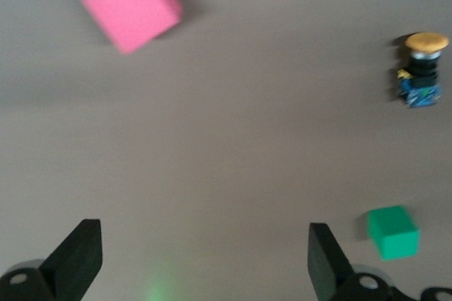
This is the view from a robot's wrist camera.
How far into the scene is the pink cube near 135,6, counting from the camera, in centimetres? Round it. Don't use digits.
Thirty centimetres.
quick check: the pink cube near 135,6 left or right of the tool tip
Left.
